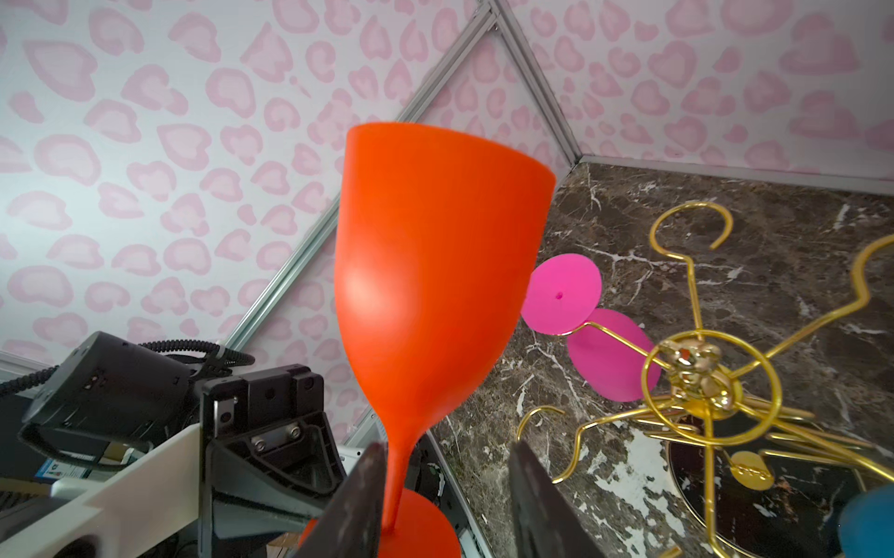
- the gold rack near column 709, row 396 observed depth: 181 mm.
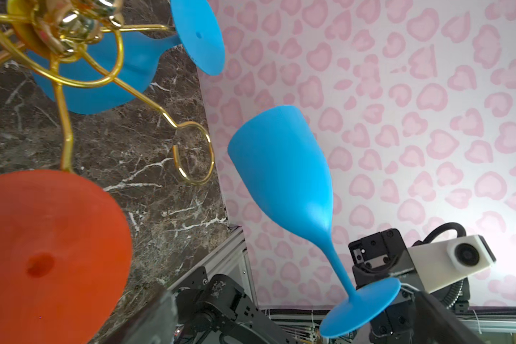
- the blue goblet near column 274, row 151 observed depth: 206 mm.
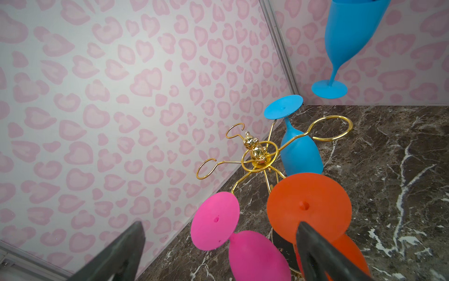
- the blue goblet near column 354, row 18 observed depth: 246 mm.
